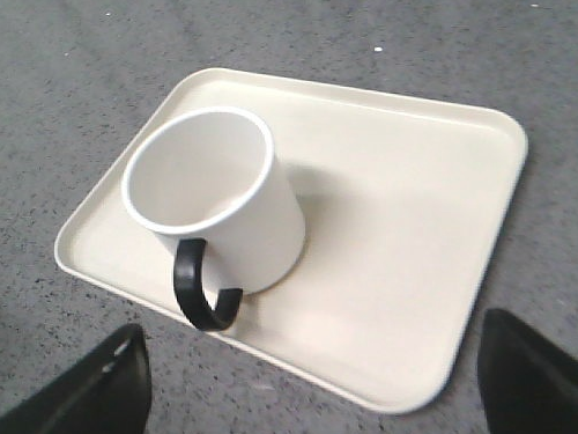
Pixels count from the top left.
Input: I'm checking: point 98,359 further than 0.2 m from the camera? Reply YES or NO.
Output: NO
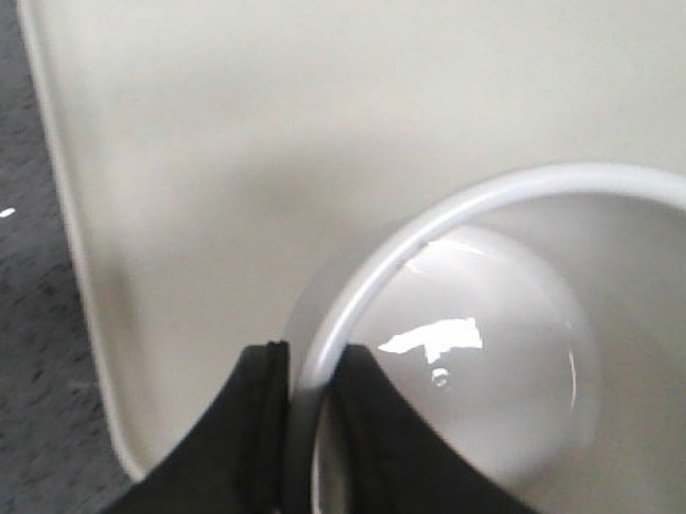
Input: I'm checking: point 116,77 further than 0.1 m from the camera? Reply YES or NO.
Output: YES
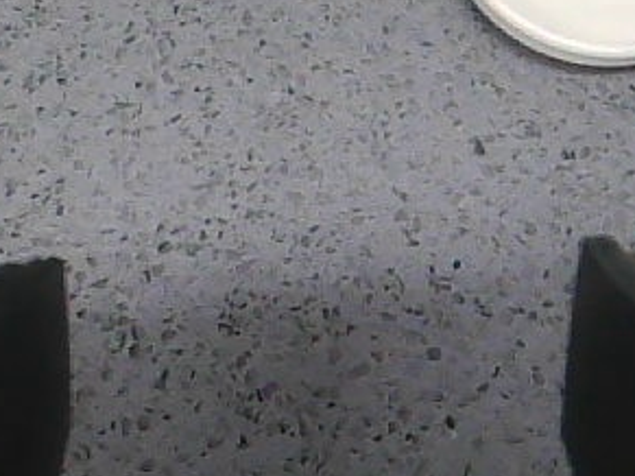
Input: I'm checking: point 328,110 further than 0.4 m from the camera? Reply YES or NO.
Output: NO
